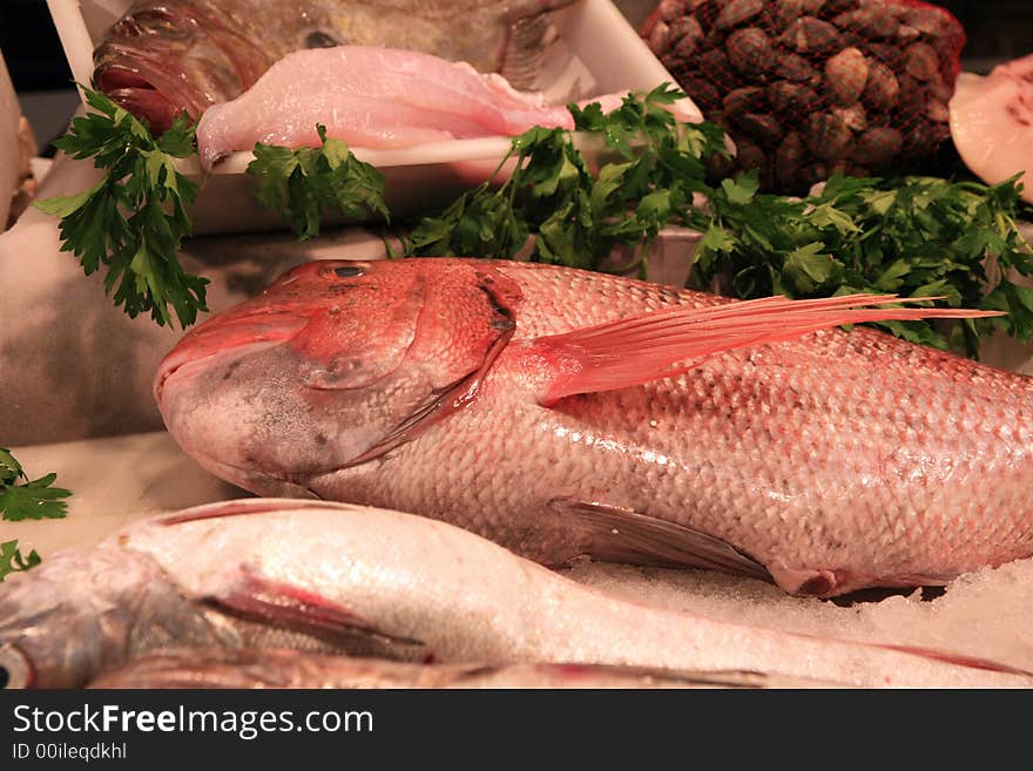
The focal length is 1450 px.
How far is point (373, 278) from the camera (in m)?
0.711
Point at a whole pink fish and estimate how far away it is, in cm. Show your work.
Location: (613, 418)
Edge pixels: (161, 365), (1030, 477)
Size in the image = sqrt((1030 - 161)**2 + (477 - 365)**2) = 876 px
Physical size ~ 41.2 cm
Depth = focal length * physical size / size in the image = 1450 * 41.2 / 876 = 68.2 cm
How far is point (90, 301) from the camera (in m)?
0.782
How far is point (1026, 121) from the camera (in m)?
0.926
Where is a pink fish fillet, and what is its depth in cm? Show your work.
Location: (373, 102)
Edge pixels: (204, 113), (620, 95)
Size in the image = sqrt((620 - 204)**2 + (113 - 95)**2) = 416 px
Physical size ~ 22.9 cm
Depth = focal length * physical size / size in the image = 1450 * 22.9 / 416 = 79.8 cm
